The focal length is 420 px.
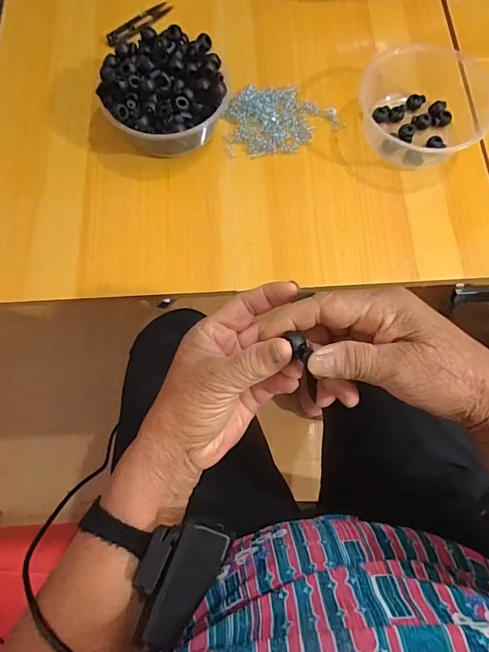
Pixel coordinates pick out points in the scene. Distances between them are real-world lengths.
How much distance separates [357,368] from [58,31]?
1.972 ft

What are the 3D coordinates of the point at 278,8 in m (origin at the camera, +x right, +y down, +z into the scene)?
(0.046, -0.428, 0.564)

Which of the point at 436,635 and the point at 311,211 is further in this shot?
the point at 311,211

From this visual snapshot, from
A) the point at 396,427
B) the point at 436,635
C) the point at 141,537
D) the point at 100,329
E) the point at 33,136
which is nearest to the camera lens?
the point at 436,635

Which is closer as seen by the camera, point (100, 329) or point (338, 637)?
point (338, 637)

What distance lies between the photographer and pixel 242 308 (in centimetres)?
31.0

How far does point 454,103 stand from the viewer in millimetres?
505

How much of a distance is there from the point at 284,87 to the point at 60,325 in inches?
27.52

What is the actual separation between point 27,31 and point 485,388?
68.4 centimetres

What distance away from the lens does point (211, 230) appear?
46.6cm

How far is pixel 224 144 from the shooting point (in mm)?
498

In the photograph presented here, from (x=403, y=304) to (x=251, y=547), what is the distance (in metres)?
0.23

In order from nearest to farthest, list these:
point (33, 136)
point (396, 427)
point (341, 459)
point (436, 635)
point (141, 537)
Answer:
point (436, 635)
point (141, 537)
point (396, 427)
point (341, 459)
point (33, 136)

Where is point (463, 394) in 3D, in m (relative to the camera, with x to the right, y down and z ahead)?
(0.124, 0.039, 0.237)

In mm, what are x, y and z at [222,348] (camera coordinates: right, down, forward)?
(-16, 16, 301)

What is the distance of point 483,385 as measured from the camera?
0.772 feet

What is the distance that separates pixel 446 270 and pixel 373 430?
0.613 ft

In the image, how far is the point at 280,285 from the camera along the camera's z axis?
0.980 feet

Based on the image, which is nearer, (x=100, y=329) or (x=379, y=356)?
(x=379, y=356)

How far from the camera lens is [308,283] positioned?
44.5 cm

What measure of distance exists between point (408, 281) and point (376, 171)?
0.14m

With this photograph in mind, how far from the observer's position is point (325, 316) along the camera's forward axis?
0.859 ft

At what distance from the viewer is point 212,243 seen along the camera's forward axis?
46.1 cm
